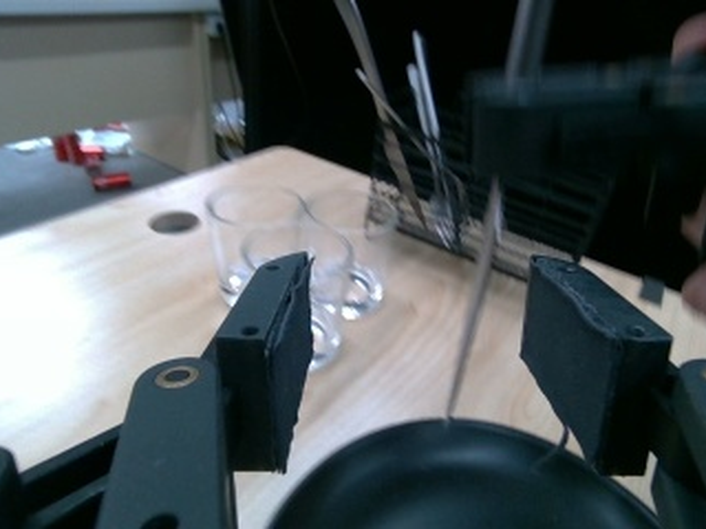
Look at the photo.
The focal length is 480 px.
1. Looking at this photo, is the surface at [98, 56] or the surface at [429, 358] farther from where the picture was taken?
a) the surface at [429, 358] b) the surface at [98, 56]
b) the surface at [98, 56]
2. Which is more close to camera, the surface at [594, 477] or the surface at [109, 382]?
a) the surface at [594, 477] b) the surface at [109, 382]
a) the surface at [594, 477]
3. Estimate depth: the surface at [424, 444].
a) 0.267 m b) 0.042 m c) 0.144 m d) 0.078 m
a) 0.267 m
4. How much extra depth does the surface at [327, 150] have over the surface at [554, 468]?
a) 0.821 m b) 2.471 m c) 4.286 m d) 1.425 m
d) 1.425 m
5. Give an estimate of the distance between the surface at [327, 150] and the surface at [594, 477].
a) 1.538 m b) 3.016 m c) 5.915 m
a) 1.538 m
